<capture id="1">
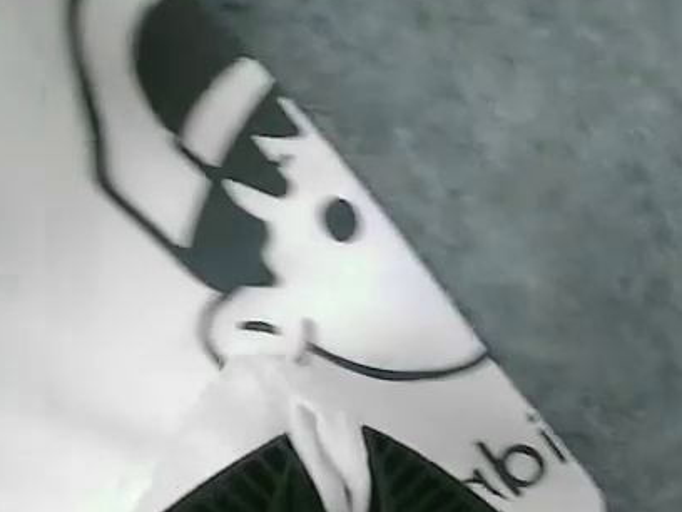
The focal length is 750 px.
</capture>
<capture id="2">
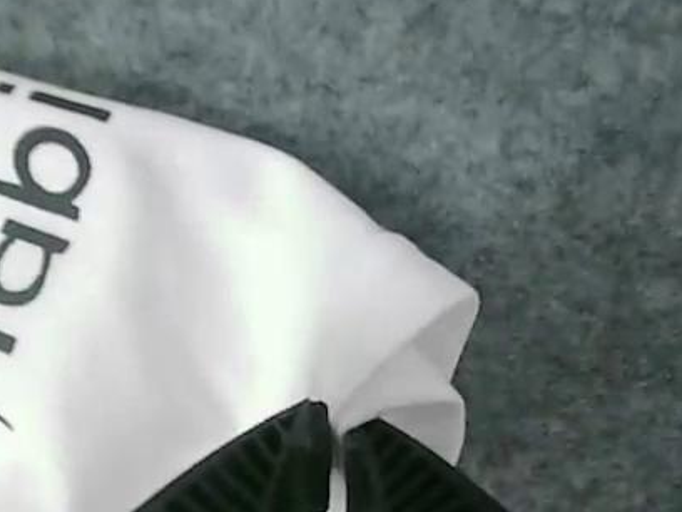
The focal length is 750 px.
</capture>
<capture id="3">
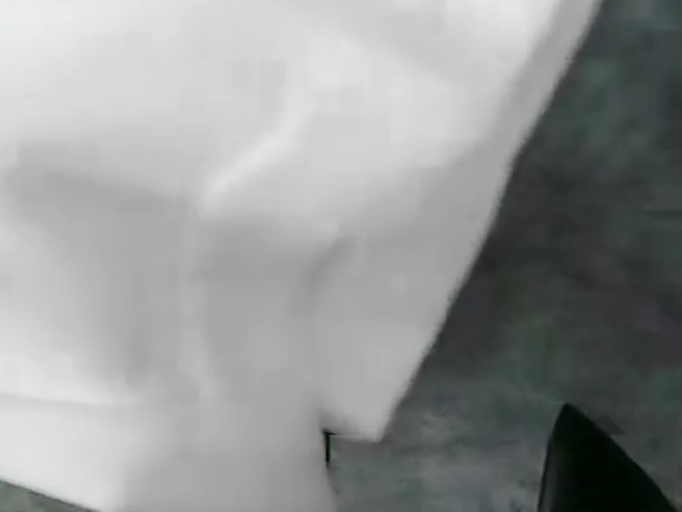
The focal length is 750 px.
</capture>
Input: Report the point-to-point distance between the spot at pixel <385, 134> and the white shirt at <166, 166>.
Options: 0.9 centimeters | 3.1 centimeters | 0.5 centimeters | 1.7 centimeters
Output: 3.1 centimeters
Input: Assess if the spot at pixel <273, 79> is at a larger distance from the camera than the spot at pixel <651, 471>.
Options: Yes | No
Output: No
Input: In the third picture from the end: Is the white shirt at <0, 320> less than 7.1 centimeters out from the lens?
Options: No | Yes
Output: No
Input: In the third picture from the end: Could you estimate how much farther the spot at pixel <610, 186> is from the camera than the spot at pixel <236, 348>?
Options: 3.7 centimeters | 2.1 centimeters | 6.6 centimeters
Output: 3.7 centimeters
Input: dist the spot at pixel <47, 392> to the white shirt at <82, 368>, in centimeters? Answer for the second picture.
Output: 0.6 centimeters
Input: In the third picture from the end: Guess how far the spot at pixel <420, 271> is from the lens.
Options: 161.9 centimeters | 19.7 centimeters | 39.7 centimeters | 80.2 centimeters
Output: 19.7 centimeters
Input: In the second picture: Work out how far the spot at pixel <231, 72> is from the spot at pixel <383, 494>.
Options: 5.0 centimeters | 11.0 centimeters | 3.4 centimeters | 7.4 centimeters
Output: 7.4 centimeters
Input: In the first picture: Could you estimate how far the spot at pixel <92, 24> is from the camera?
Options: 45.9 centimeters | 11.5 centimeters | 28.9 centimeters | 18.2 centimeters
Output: 18.2 centimeters
